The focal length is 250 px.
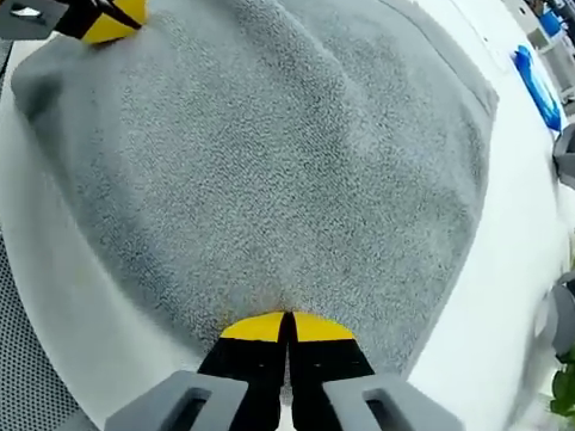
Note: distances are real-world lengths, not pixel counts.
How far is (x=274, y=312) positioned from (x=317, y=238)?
4.3 centimetres

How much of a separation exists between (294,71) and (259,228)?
9.3 cm

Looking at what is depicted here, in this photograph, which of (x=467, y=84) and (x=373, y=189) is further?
(x=467, y=84)

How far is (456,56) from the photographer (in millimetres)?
183

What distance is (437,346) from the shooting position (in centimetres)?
14.6

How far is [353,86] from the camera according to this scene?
139mm

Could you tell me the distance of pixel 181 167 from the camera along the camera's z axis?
11.4cm

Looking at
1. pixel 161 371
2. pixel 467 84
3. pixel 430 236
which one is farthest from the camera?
pixel 467 84

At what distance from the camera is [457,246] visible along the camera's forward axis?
0.15m

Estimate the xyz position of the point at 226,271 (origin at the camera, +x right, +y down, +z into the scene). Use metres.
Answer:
(-0.029, 0.027, 0.114)

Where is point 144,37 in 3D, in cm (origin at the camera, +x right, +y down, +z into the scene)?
(-9.0, -11.1, 11.0)

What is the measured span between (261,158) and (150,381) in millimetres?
140

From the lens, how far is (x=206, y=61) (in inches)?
4.69

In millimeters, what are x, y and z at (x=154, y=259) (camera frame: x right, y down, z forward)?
(-63, 22, 106)

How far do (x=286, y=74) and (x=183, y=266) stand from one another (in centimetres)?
11.8

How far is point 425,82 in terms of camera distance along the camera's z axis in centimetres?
15.9

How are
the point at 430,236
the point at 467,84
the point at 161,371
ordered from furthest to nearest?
the point at 467,84 → the point at 430,236 → the point at 161,371

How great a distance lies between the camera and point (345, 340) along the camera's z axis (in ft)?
0.27

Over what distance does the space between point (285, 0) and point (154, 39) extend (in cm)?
9.8

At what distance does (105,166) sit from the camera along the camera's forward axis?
104mm

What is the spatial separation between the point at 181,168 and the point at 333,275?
0.09m

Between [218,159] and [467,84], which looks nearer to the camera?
[218,159]

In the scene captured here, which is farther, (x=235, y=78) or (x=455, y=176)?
(x=455, y=176)
